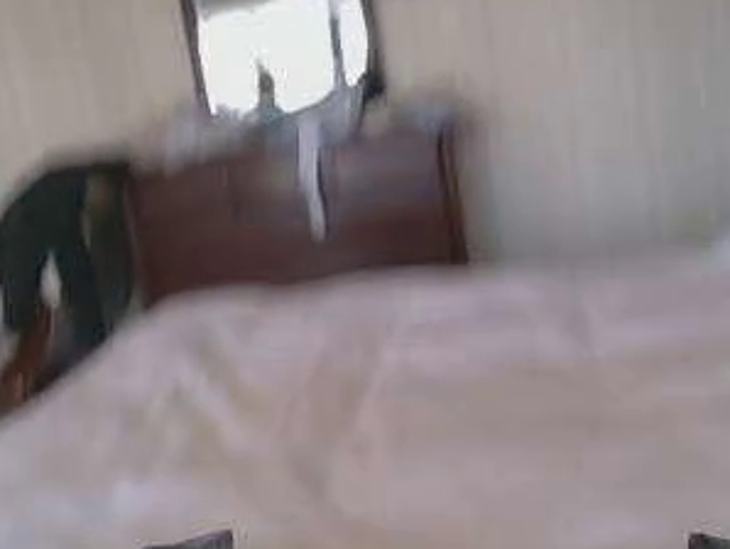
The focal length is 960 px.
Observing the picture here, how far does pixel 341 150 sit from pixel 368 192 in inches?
6.50

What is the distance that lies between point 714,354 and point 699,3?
9.241 feet

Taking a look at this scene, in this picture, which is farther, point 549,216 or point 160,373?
point 549,216

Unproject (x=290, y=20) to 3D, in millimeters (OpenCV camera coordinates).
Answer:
(-272, -940, 3644)

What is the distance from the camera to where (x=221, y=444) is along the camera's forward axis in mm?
999

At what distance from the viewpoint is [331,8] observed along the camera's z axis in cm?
362.0

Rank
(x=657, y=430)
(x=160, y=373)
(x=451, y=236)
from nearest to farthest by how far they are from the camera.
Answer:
(x=657, y=430), (x=160, y=373), (x=451, y=236)

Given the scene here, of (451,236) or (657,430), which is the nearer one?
(657,430)

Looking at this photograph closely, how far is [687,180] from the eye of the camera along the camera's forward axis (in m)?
3.60

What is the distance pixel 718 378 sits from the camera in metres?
0.95

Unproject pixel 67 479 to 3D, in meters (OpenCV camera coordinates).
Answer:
(-0.296, 0.205, 0.963)

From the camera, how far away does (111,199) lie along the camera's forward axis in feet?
11.04

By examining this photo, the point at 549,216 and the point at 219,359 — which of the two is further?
the point at 549,216

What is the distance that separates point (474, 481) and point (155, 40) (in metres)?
3.25

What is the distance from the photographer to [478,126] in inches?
144.38

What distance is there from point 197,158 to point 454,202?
0.89 meters

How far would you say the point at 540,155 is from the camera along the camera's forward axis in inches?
144.00

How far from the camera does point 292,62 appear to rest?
366.7 cm

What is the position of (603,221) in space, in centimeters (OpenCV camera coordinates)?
(92.1, -20.1, 366.8)

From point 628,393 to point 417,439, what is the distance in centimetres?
22.2

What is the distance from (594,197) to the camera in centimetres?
365.7

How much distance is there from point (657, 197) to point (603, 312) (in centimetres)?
239.5

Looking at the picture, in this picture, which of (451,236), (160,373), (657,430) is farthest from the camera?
(451,236)
